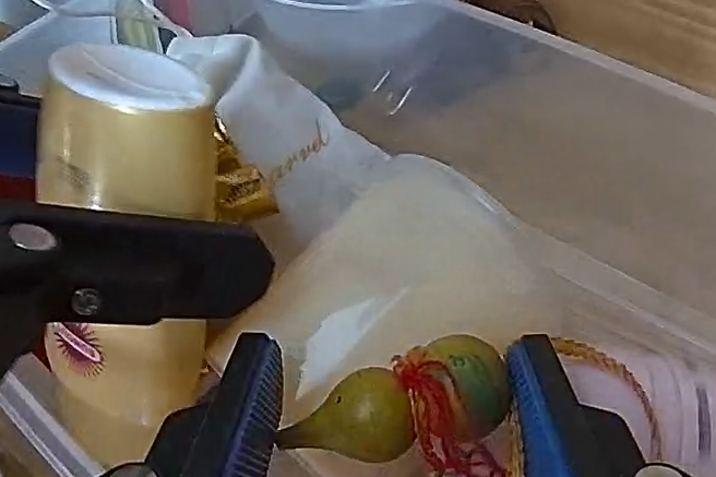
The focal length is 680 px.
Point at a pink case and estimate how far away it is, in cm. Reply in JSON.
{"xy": [699, 414], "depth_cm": 11.7}
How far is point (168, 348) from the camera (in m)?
0.13
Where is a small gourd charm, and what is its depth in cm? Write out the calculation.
Position in the image: (398, 402)
Opposite edges: (382, 366), (401, 454)
Size in pixels = sqrt((401 - 382)^2 + (454 - 366)^2) = 90 px
Real size ≈ 1.5 cm
Distance from the camera = focal length * real size / size in pixels = 680 * 1.5 / 90 = 11.3 cm
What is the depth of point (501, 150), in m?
0.21
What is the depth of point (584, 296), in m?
0.21
